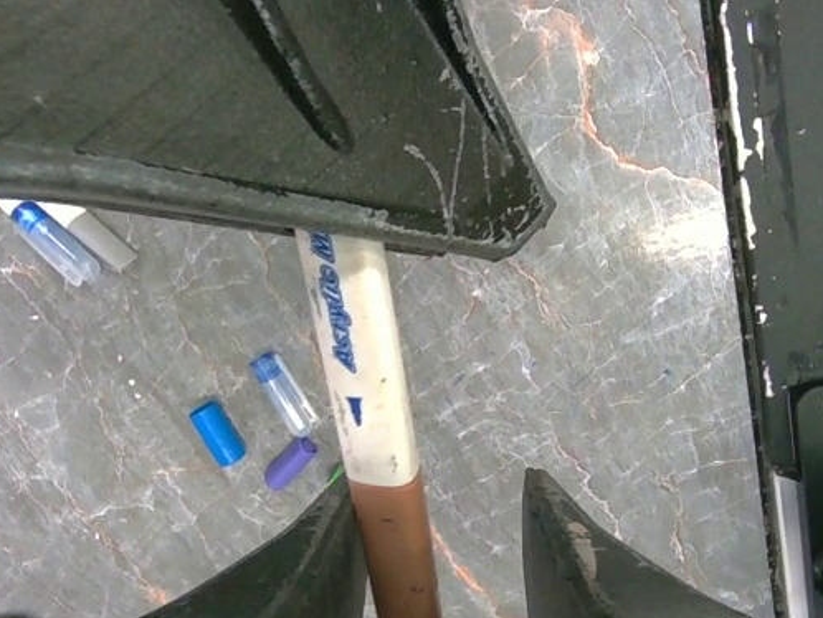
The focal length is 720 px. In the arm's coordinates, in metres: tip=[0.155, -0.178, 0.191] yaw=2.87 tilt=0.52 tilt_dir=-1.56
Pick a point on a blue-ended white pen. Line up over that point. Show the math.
Blue-ended white pen: at (47, 235)
Going straight down, the gripper lands at: (444, 484)
Gap right in the image ≈ -0.211 m
Gap up in the image ≈ 0.020 m
Image right, in the arm's axes = (cos(yaw), sin(yaw)) = (cos(2.87), sin(2.87)) = (-0.963, 0.268)
Image up, in the arm's axes = (-sin(yaw), cos(yaw)) = (-0.268, -0.963)
Move = gap right * image right + gap up * image up = -0.211 * (-0.963, 0.268) + 0.020 * (-0.268, -0.963) = (0.198, -0.076) m
New position = tip + move = (0.155, -0.178) + (0.198, -0.076) = (0.353, -0.254) m
Length of the move = sqrt(0.198^2 + (-0.076)^2) = 0.212 m
Lined up before the move (within 0.02 m)? 0.212 >= 0.02, so no
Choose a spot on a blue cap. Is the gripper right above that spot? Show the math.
Blue cap: at (212, 422)
Going straight down, the gripper lands at: (444, 484)
Gap right in the image ≈ -0.144 m
Gap up in the image ≈ -0.069 m (measured in the arm's xy plane; from this camera angle, the point appears above the landing spot)
Image right, in the arm's axes = (cos(yaw), sin(yaw)) = (cos(2.87), sin(2.87)) = (-0.963, 0.268)
Image up, in the arm's axes = (-sin(yaw), cos(yaw)) = (-0.268, -0.963)
Move = gap right * image right + gap up * image up = -0.144 * (-0.963, 0.268) + (-0.069) * (-0.268, -0.963) = (0.157, 0.028) m
New position = tip + move = (0.155, -0.178) + (0.157, 0.028) = (0.312, -0.150) m
Length of the move = sqrt(0.157^2 + 0.028^2) = 0.159 m
Lined up (within 0.02 m)? 0.159 >= 0.02, so no
